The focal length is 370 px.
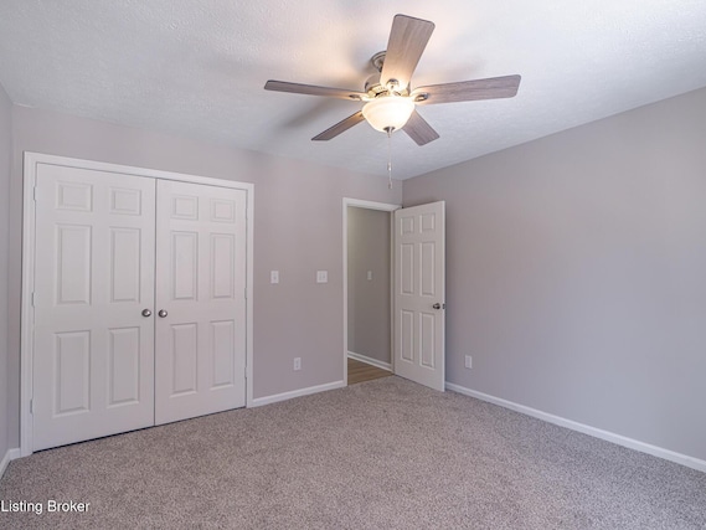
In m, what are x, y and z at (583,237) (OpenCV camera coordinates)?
(1.77, -0.21, 2.87)

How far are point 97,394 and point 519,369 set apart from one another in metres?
3.38

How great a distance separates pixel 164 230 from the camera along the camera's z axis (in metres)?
2.97

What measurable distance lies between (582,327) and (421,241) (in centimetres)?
170

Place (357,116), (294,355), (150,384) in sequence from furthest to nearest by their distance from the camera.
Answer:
(294,355)
(150,384)
(357,116)

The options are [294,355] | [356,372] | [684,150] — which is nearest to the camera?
[684,150]

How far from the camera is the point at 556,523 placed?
6.03ft

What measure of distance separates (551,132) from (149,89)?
2.94 meters

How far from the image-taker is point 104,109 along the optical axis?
2521 millimetres

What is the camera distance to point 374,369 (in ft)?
15.3

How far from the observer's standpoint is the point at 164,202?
2.97 metres

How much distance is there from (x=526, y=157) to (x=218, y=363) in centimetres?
322

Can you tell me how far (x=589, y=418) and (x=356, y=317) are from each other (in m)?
2.99

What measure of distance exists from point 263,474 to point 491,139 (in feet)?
9.95

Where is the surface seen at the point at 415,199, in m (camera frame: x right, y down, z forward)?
(0.72, -0.76, 4.31)

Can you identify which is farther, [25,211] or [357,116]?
[25,211]

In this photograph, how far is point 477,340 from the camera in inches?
143

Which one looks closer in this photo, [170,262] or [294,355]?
[170,262]

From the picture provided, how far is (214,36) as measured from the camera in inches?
69.1

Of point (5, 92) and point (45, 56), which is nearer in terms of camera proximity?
point (45, 56)

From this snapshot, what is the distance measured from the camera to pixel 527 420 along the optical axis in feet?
10.1

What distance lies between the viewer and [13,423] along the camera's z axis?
2380 millimetres

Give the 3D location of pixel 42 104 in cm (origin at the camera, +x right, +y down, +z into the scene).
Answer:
(-207, -107, 244)
